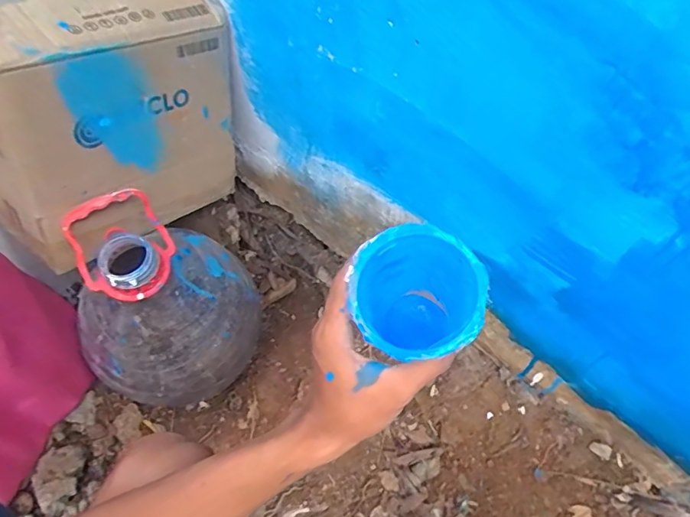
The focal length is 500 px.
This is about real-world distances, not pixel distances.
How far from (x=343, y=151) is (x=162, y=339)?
12.73 inches

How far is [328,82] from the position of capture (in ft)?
1.863

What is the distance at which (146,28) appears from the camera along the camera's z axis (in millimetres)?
543

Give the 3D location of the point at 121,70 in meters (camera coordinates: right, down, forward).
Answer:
(-0.235, -0.198, 0.525)

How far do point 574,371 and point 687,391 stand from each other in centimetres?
11.8

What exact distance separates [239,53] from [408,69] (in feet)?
0.857

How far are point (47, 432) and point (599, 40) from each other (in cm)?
80.2

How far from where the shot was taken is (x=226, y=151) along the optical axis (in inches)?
27.36

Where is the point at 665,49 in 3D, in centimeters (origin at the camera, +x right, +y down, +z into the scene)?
(20.2, -13.2, 31.5)

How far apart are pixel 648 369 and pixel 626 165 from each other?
0.268 m

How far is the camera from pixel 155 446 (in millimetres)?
439

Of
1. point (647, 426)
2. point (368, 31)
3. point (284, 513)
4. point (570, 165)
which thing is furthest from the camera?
point (284, 513)

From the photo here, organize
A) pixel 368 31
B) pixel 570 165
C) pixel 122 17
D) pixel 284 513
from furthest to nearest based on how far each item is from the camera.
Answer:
1. pixel 284 513
2. pixel 122 17
3. pixel 368 31
4. pixel 570 165

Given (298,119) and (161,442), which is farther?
(298,119)

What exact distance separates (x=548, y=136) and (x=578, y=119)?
0.036 m

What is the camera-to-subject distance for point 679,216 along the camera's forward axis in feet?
1.277

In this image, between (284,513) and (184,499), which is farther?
(284,513)

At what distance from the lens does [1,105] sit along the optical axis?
19.14 inches

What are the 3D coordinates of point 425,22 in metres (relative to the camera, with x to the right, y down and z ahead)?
(0.069, -0.201, 0.425)

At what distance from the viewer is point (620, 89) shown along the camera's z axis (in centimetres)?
35.3

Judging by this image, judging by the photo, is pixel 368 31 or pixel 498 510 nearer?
pixel 368 31

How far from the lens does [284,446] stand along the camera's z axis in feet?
1.178

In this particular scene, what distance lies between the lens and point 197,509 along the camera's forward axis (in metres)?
0.353
